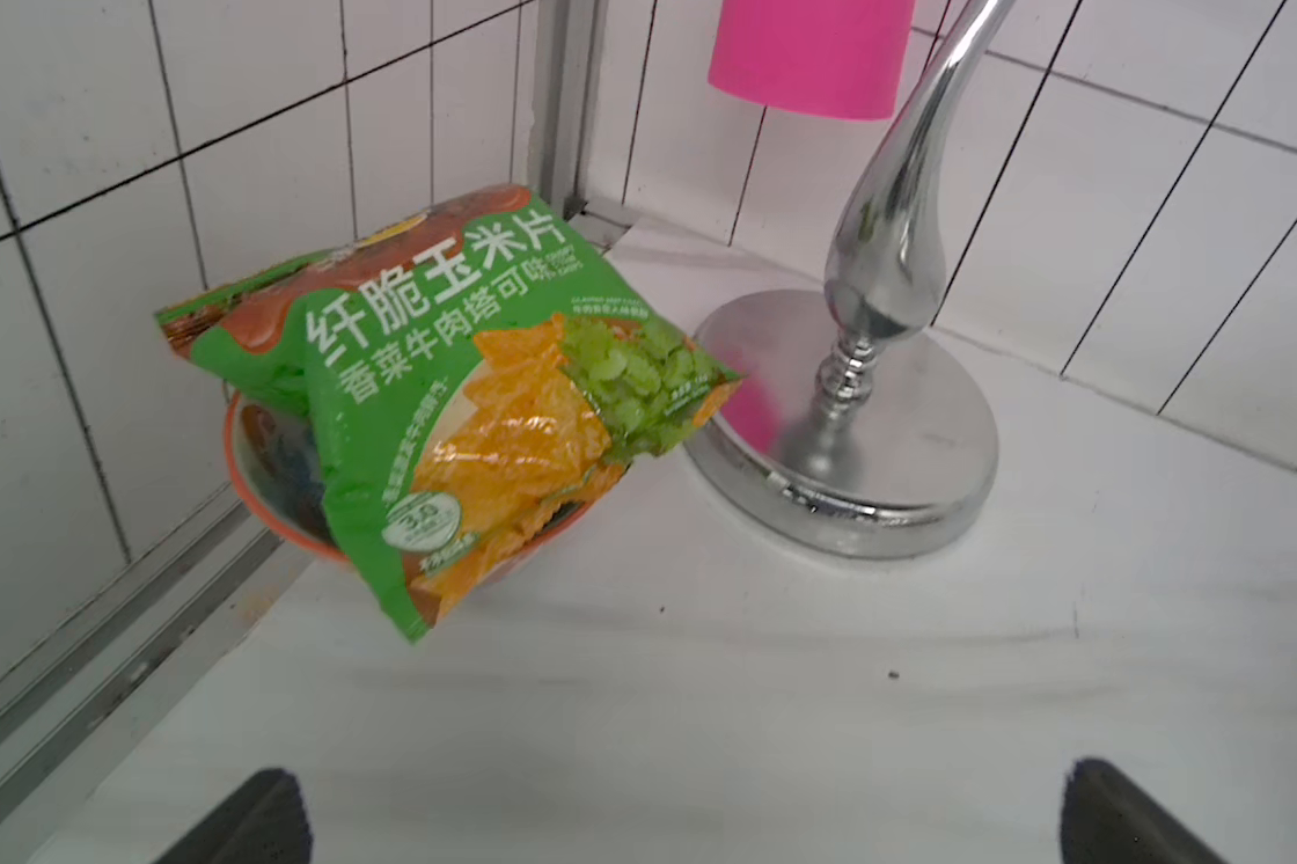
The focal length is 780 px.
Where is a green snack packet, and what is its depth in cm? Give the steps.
Pixel: (477, 363)
Endpoints: (318, 458), (587, 244)
Size in the image = √((587 - 318)² + (458 - 244)²) = 344 px
Real size ≈ 10.6 cm
Depth = focal length × real size / size in the image = 780 × 10.6 / 344 = 24.0 cm
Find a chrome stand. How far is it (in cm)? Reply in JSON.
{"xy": [848, 445], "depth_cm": 32.4}
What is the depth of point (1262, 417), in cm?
43.2
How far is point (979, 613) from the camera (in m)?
0.295
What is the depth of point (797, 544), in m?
0.302
